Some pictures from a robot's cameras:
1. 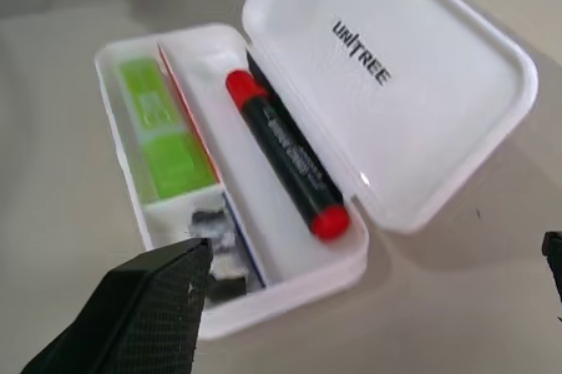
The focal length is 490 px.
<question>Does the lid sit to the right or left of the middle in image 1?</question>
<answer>right</answer>
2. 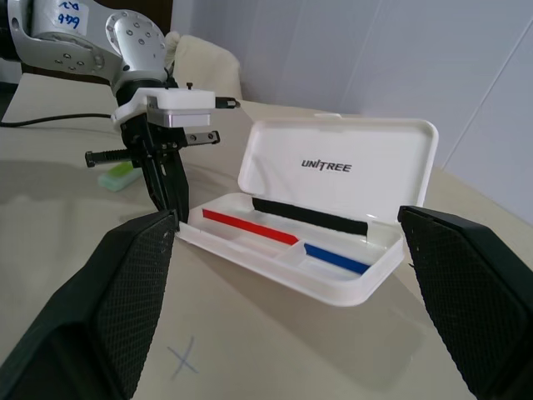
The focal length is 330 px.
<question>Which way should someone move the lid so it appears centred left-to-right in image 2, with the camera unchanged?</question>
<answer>left</answer>
